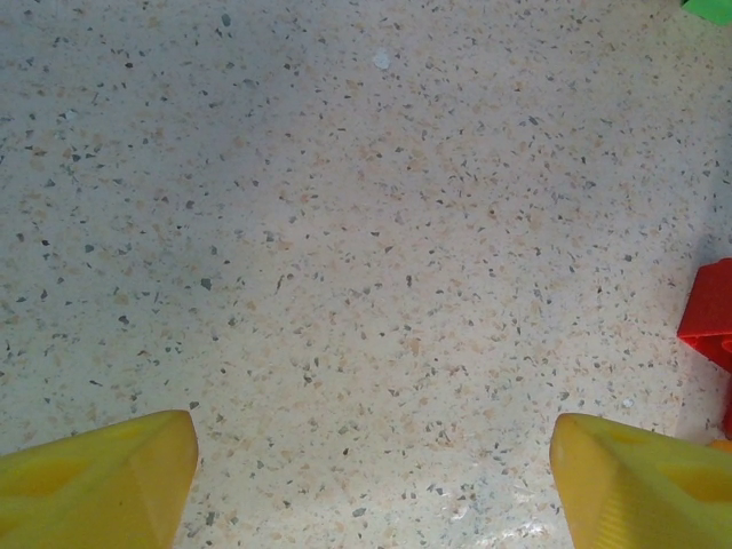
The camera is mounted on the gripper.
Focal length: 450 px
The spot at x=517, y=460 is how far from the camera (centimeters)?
16.5
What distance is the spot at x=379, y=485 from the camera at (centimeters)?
15.2
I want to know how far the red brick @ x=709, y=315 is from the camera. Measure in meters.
0.185
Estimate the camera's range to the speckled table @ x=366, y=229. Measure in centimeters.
17.0
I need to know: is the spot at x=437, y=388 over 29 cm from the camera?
No
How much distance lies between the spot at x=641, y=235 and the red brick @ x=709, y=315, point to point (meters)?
0.043
